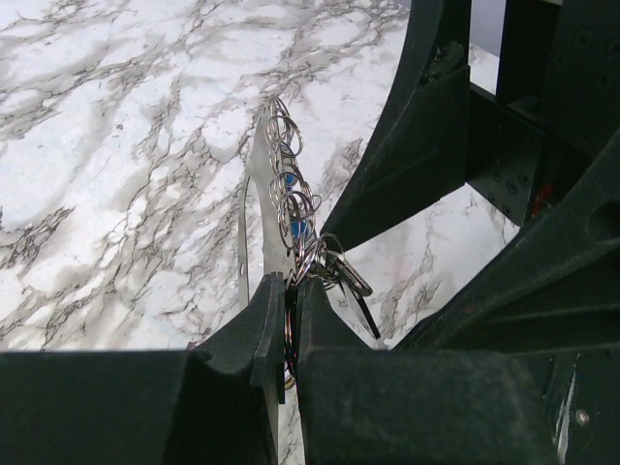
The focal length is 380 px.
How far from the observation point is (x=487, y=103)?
0.486 feet

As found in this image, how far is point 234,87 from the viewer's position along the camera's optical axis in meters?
0.45

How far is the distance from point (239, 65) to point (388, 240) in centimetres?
28.6

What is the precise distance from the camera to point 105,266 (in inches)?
12.73

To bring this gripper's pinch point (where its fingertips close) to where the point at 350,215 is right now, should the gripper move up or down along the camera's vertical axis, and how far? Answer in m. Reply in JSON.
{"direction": "up", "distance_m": 0.028}

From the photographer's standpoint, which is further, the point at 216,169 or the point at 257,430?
the point at 216,169

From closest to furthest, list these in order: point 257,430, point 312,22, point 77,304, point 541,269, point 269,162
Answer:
point 257,430 → point 541,269 → point 269,162 → point 77,304 → point 312,22

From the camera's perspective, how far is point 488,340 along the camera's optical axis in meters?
0.13

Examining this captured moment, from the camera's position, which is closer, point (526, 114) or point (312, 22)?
point (526, 114)

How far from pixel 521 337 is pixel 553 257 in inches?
1.71

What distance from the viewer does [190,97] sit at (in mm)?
430

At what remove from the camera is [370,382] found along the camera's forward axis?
3.2 centimetres

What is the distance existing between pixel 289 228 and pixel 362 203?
0.04 meters

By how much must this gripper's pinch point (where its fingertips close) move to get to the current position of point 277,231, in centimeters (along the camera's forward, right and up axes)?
(1.1, -0.8, 2.1)

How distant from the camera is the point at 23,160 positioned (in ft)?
1.17

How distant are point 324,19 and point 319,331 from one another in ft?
1.85

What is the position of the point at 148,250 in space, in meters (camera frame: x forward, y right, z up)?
(0.337, -0.147, -0.012)

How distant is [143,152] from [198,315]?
0.18 m

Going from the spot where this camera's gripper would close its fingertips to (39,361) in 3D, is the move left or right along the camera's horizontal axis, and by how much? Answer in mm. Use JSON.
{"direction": "left", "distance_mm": 18}

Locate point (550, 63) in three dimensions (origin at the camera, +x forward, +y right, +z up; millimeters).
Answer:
(115, 73, 53)

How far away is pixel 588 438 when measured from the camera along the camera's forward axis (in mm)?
326

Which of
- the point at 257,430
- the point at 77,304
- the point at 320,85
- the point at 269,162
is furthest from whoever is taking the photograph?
the point at 320,85

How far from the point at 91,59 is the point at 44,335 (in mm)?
316

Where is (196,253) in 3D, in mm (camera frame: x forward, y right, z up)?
(344, -106, -15)

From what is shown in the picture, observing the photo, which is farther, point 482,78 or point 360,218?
point 482,78

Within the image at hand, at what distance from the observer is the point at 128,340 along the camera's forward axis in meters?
0.30

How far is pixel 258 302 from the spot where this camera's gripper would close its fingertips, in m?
0.04
